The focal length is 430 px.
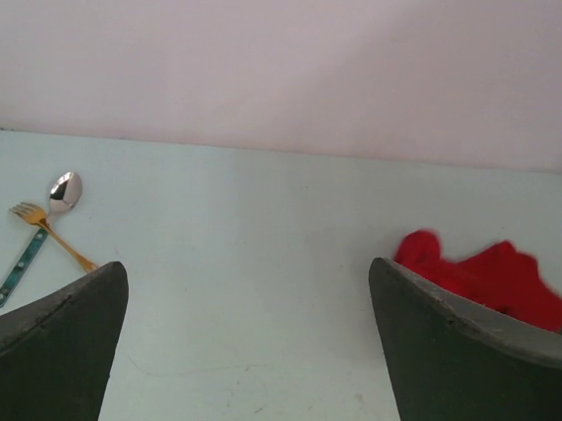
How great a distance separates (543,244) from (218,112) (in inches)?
23.78

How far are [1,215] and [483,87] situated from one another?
30.46 inches

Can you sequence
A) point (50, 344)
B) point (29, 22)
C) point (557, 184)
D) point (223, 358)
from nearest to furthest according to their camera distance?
point (50, 344) < point (223, 358) < point (29, 22) < point (557, 184)

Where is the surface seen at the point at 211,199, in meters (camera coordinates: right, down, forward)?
(-0.109, -0.017, 0.655)

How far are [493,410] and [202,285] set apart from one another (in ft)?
1.637

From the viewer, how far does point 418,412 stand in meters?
0.107

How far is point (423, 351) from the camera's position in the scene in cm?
10.4

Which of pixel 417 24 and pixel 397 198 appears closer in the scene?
pixel 417 24

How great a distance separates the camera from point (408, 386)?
11.4 centimetres

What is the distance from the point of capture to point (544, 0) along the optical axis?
0.644 m

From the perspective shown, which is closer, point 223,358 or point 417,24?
point 223,358

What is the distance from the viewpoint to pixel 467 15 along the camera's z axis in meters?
0.641

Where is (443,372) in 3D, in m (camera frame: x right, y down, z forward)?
(0.035, 0.035, 0.094)

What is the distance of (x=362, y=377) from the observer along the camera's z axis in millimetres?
520

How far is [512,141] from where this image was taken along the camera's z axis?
0.852 meters

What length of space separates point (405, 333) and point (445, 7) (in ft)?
2.088

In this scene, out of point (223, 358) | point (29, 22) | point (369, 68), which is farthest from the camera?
point (369, 68)

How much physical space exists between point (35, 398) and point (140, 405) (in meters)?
0.404

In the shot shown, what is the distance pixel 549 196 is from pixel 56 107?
91.2 centimetres

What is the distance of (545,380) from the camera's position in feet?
0.206

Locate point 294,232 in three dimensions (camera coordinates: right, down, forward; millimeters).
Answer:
(20, 33, 652)

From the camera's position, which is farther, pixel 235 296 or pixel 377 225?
pixel 377 225

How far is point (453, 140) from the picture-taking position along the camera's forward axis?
82.4cm
